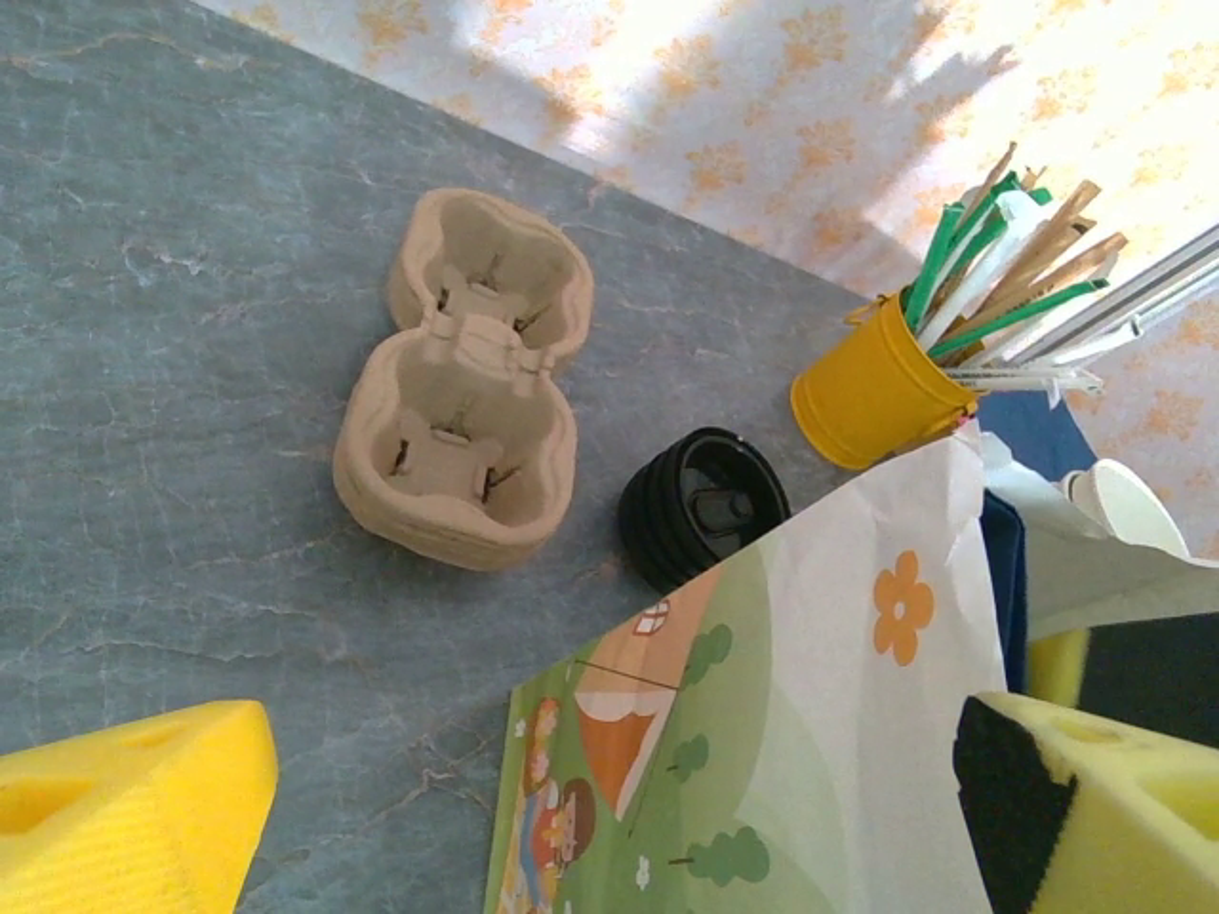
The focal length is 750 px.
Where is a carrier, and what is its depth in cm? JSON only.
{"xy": [467, 410], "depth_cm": 37.9}
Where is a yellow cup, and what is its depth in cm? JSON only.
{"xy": [873, 391], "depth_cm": 53.6}
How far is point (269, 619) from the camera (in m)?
0.326
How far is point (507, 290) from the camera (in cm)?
44.9
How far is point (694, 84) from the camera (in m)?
0.581
